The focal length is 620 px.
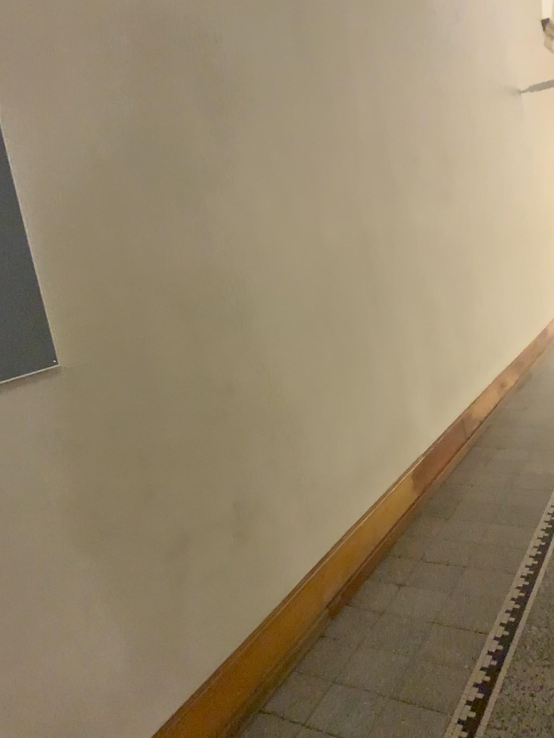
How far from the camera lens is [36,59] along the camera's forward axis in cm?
143

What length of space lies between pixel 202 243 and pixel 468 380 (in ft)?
8.87

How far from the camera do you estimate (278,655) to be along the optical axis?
6.93 feet

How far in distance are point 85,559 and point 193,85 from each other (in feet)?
4.57

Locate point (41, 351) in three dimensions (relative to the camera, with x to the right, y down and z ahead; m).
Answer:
(-0.53, -0.04, 1.40)

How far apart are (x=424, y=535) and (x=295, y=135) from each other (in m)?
1.84

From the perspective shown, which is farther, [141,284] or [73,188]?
[141,284]

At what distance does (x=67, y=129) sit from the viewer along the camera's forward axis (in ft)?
4.91

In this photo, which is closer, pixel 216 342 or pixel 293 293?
pixel 216 342

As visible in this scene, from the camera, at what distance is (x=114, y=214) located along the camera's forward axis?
1.61 m

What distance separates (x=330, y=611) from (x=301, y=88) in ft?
6.65

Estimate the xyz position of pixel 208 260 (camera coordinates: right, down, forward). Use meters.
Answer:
(-0.21, -0.34, 1.92)

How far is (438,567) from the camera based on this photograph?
8.50 ft

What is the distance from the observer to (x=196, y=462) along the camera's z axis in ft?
6.09

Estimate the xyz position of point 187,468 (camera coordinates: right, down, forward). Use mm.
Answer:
(-262, 292, 1820)

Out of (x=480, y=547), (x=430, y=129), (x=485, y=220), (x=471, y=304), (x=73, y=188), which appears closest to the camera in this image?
(x=73, y=188)

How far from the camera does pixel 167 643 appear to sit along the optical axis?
1726 millimetres

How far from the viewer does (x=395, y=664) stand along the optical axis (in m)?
2.07

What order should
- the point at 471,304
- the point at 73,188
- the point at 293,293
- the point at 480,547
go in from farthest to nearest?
the point at 471,304 > the point at 480,547 > the point at 293,293 > the point at 73,188

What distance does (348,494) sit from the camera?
2638 mm

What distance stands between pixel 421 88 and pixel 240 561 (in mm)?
2844

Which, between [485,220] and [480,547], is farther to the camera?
[485,220]

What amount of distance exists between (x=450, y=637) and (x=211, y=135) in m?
1.86
